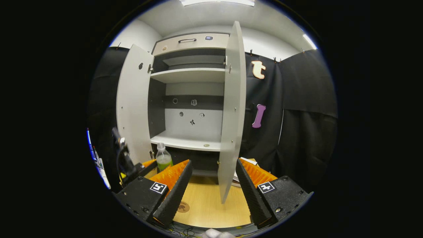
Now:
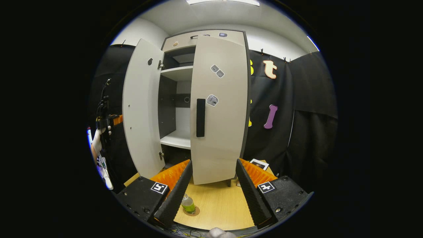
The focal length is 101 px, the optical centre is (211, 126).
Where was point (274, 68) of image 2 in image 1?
[263, 68]
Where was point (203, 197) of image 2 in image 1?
[192, 194]
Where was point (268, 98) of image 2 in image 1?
[255, 98]
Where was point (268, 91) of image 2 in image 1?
[256, 91]
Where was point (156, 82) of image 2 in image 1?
[146, 85]
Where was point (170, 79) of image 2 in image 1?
[159, 82]
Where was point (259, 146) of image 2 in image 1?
[247, 145]
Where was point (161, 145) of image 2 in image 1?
[151, 144]
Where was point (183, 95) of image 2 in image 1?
[171, 96]
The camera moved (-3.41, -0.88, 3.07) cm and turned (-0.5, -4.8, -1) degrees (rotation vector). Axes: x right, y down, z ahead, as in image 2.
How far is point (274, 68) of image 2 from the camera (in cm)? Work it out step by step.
In image 1: (263, 68)
Lens distortion: too large to triangulate
Depth by eye ≈ 77.6 cm
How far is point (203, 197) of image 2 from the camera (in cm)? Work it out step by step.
In image 1: (192, 194)
Lens distortion: too large to triangulate
Depth by eye ≈ 45.7 cm
